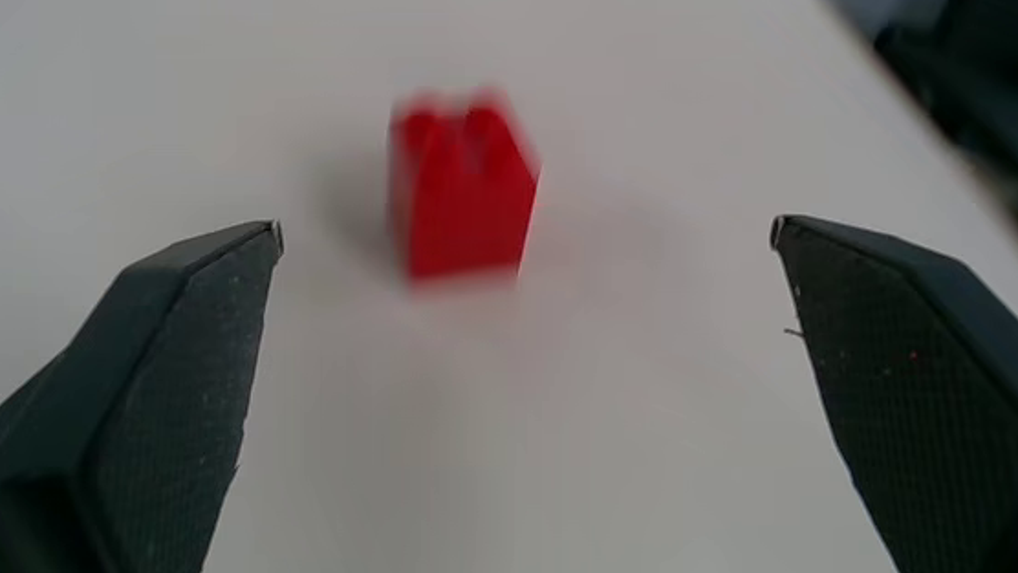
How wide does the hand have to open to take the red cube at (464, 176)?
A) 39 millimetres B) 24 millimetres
A
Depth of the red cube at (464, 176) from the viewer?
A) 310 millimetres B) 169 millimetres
B
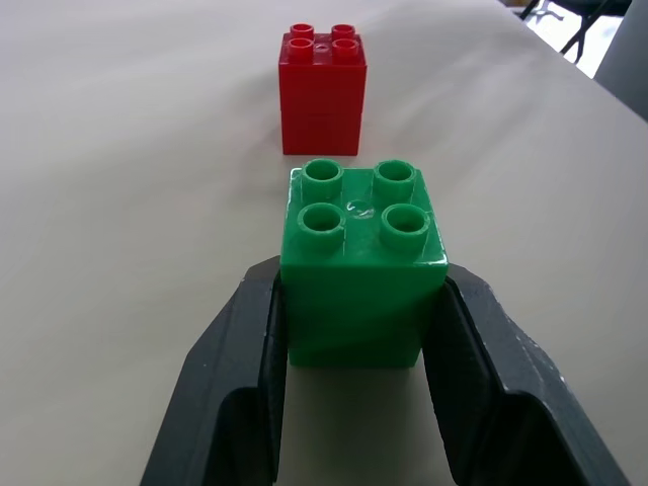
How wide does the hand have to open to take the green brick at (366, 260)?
30 millimetres
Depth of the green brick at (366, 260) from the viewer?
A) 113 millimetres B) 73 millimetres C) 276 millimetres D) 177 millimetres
B
